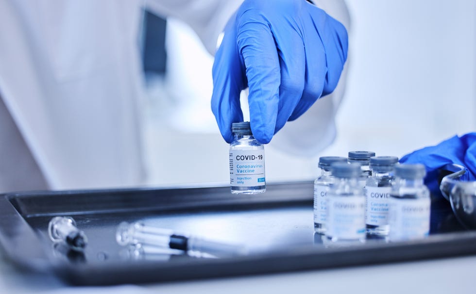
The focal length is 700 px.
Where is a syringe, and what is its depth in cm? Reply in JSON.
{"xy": [173, 240], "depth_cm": 43.5}
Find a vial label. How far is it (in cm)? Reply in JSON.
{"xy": [346, 217], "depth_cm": 42.6}
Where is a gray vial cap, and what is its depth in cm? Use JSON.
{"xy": [410, 171], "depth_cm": 42.7}
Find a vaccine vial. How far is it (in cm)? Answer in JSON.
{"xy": [346, 205], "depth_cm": 42.6}
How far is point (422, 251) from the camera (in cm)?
40.7
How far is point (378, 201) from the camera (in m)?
0.467
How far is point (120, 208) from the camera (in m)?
0.569
